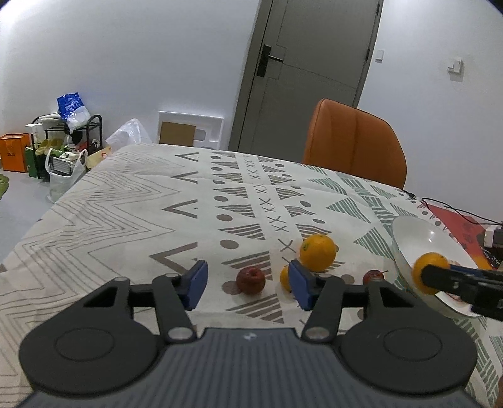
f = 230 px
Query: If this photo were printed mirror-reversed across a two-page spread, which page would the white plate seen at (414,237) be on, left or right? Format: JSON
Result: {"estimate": "left"}
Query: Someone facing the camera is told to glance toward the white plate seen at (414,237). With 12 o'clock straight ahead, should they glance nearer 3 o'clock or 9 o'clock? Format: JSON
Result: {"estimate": "9 o'clock"}
